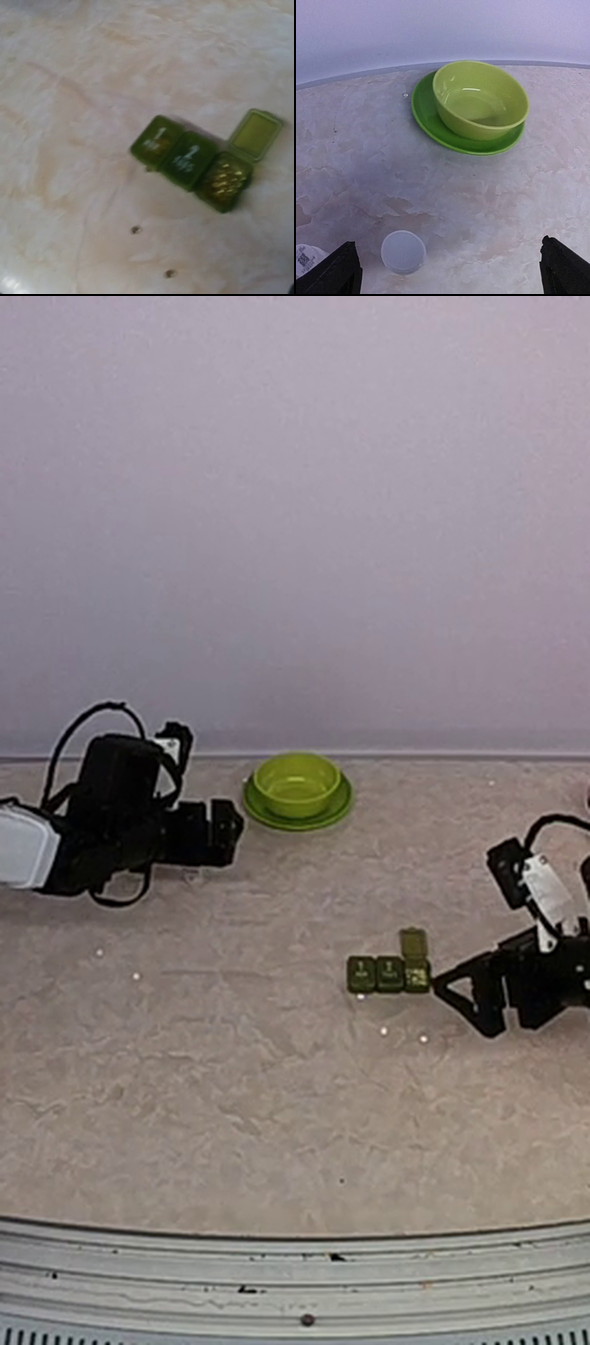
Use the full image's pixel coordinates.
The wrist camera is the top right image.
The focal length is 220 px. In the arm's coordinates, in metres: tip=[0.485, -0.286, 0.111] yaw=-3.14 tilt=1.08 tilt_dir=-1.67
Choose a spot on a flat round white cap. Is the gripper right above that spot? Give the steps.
Flat round white cap: pixel (403, 251)
Going straight down, the gripper lands at: (428, 266)
Error right in the image: about -0.023 m
Error up in the image: about 0.006 m
Image right, in the arm's axes = (cos(yaw), sin(yaw)) = (cos(-3.14), sin(-3.14)) = (-1.000, -0.002)
Image up, in the arm's axes = (-sin(yaw), cos(yaw)) = (0.002, -1.000)
Move = error right * image right + error up * image up = -0.023 * (-1.000, -0.002) + 0.006 * (0.002, -1.000) = (0.023, -0.006) m
Target = tip + move = (0.485, -0.286) + (0.023, -0.006) = (0.508, -0.292) m
Distance to move = sqrt(0.023^2 + (-0.006)^2) = 0.024 m
Lined up (within 0.02 m)? 0.024 >= 0.02, so no
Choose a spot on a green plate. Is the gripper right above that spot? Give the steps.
Green plate: pixel (428, 119)
Going straight down, the gripper lands at: (428, 266)
Error right in the image: about -0.006 m
Error up in the image: about 0.157 m
Image right, in the arm's axes = (cos(yaw), sin(yaw)) = (cos(-3.14), sin(-3.14)) = (-1.000, -0.002)
Image up, in the arm's axes = (-sin(yaw), cos(yaw)) = (0.002, -1.000)
Move = error right * image right + error up * image up = -0.006 * (-1.000, -0.002) + 0.157 * (0.002, -1.000) = (0.006, -0.157) m
Target = tip + move = (0.485, -0.286) + (0.006, -0.157) = (0.491, -0.443) m
Distance to move = sqrt(0.006^2 + (-0.157)^2) = 0.157 m
Lined up (within 0.02 m)? 0.157 >= 0.02, so no
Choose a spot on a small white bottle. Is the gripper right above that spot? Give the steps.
Small white bottle: pixel (303, 258)
Going straight down, the gripper lands at: (428, 266)
Error right in the image: about -0.096 m
Error up in the image: about -0.010 m (measured in the arm's xy plane; from this camera angle, the point appears above the landing spot)
Image right, in the arm's axes = (cos(yaw), sin(yaw)) = (cos(-3.14), sin(-3.14)) = (-1.000, -0.002)
Image up, in the arm's axes = (-sin(yaw), cos(yaw)) = (0.002, -1.000)
Move = error right * image right + error up * image up = -0.096 * (-1.000, -0.002) + (-0.010) * (0.002, -1.000) = (0.096, 0.010) m
Target = tip + move = (0.485, -0.286) + (0.096, 0.010) = (0.581, -0.276) m
Distance to move = sqrt(0.096^2 + 0.010^2) = 0.097 m
Lined up (within 0.02 m)? 0.097 >= 0.02, so no
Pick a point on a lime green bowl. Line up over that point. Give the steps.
Lime green bowl: pixel (480, 98)
Going straight down, the gripper lands at: (428, 266)
Error right in the image: about 0.060 m
Error up in the image: about 0.200 m
Image right, in the arm's axes = (cos(yaw), sin(yaw)) = (cos(-3.14), sin(-3.14)) = (-1.000, -0.002)
Image up, in the arm's axes = (-sin(yaw), cos(yaw)) = (0.002, -1.000)
Move = error right * image right + error up * image up = 0.060 * (-1.000, -0.002) + 0.200 * (0.002, -1.000) = (-0.060, -0.200) m
Target = tip + move = (0.485, -0.286) + (-0.060, -0.200) = (0.425, -0.486) m
Distance to move = sqrt((-0.060)^2 + (-0.200)^2) = 0.209 m
Lined up to begin with (within 0.02 m)? 0.209 >= 0.02, so no
